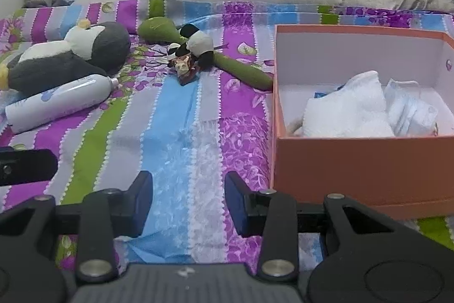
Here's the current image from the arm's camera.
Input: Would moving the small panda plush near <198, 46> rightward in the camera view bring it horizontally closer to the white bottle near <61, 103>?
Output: no
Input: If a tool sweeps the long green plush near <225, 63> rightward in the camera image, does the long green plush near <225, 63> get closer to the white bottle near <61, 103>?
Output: no
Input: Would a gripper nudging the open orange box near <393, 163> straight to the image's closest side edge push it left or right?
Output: right
